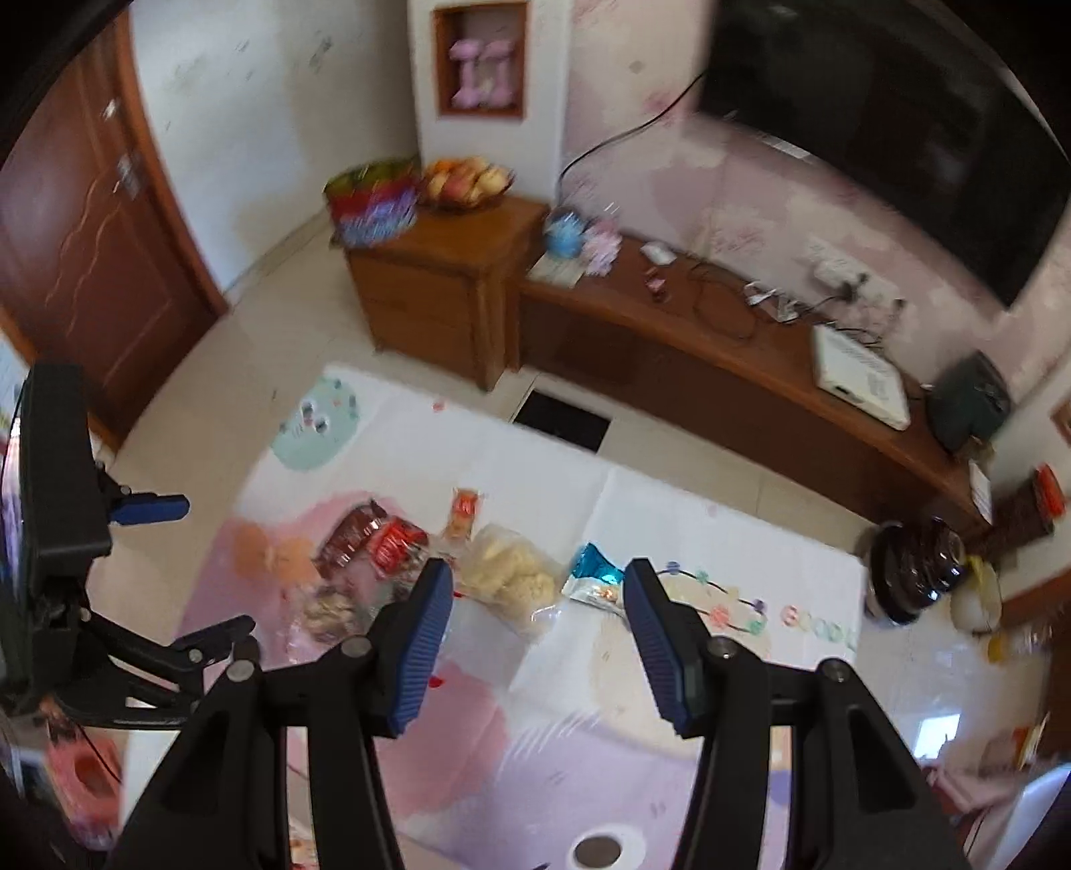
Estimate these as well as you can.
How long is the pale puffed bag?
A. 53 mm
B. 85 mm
B.
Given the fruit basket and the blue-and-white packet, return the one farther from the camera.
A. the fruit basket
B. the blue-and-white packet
A.
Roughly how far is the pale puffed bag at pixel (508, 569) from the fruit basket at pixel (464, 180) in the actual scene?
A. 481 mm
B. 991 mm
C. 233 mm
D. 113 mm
B.
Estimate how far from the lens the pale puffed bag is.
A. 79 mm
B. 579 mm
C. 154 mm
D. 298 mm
D.
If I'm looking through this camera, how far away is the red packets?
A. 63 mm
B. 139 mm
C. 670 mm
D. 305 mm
D.
